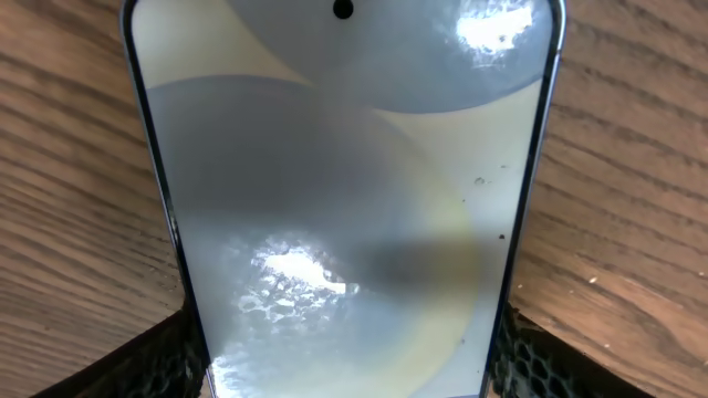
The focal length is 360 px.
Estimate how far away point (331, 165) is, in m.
0.073
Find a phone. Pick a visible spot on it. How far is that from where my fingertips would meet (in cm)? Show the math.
Where the fingertips would meet: pixel (351, 326), depth ~ 9.5 cm
Phone: pixel (345, 114), depth ~ 6.9 cm
Ahead = object depth - fingertip depth = 6.9 - 9.5 = -2.6 cm
Right of the fingertips ~ -0.1 cm
Down from the fingertips ~ -5.0 cm
Straight-line distance = sqrt(ahead**2 + right**2 + down**2) = sqrt((-2.6)**2 + (-0.1)**2 + (-5.0)**2) = 5.6 cm
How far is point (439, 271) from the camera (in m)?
0.085
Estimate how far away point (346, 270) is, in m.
0.084
